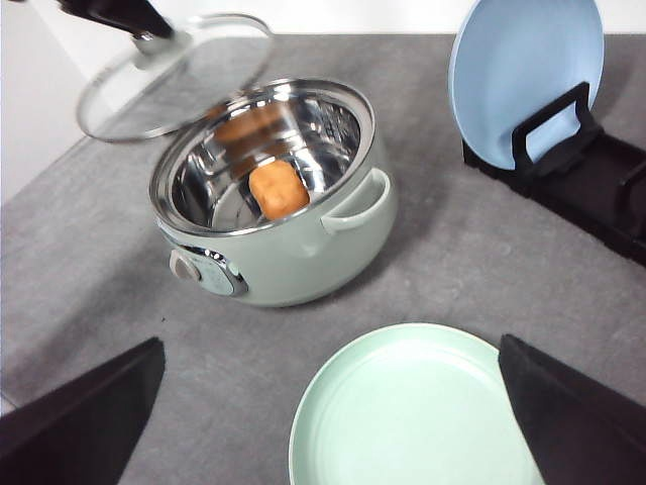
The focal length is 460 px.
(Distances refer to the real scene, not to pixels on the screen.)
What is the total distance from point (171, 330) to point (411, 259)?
0.279 metres

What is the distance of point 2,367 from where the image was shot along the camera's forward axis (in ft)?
1.798

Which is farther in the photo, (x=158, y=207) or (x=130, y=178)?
(x=130, y=178)

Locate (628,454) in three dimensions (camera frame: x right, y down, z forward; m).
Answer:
(0.046, 0.033, 0.071)

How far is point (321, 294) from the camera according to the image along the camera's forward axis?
0.459m

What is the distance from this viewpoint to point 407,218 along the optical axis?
1.730 ft

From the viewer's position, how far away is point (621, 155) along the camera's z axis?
49.3 centimetres

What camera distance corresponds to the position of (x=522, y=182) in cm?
49.4

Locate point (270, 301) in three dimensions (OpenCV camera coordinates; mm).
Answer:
(-61, 60, 452)

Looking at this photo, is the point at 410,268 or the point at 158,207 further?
the point at 410,268

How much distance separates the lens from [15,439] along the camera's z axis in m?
0.069

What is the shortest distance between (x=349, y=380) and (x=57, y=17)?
1435 millimetres

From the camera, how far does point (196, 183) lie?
19.63 inches

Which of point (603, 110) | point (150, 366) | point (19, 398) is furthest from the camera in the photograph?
point (603, 110)

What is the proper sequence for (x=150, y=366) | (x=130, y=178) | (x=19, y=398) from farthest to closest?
1. (x=130, y=178)
2. (x=19, y=398)
3. (x=150, y=366)

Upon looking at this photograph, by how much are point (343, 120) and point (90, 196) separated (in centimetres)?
47.4

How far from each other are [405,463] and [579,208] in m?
0.289

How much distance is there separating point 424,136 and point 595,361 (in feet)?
1.146

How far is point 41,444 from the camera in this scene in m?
0.072

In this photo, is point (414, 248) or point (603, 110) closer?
point (414, 248)

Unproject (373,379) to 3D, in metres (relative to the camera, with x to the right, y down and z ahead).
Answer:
(0.037, 0.122, 0.404)

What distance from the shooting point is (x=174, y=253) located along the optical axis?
439 millimetres

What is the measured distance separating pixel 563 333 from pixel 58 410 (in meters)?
0.406
